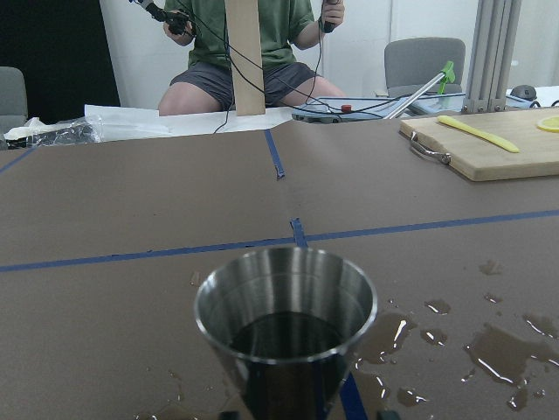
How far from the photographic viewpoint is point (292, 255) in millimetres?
137

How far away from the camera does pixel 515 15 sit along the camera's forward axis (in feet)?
2.161

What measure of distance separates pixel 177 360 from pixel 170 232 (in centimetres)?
17.2

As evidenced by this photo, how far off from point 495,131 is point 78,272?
0.554 metres

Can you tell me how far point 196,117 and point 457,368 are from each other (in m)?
1.213

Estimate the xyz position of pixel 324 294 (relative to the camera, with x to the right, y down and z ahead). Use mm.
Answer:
(15, 28, 140)

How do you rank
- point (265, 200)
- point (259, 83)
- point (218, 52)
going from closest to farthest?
point (265, 200)
point (259, 83)
point (218, 52)

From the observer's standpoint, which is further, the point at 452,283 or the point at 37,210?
the point at 37,210

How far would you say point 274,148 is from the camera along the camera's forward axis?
619 mm

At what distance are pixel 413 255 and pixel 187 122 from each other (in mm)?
1051

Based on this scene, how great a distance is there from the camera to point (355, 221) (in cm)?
39.3

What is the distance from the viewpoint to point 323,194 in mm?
455

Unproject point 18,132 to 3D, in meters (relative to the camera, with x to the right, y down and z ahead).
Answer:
(-0.716, -0.219, 1.110)

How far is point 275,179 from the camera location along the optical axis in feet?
1.655

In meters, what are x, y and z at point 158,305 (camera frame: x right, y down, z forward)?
(-0.088, 0.068, 0.296)

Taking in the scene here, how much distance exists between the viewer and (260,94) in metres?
1.273

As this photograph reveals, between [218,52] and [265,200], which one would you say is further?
[218,52]

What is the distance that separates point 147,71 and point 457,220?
230.6 centimetres

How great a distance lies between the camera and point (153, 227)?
0.408 meters

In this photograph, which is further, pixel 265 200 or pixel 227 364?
pixel 265 200

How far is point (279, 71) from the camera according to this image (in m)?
1.566

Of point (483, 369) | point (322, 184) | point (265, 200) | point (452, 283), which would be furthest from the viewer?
point (322, 184)

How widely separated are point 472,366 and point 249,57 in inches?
45.55
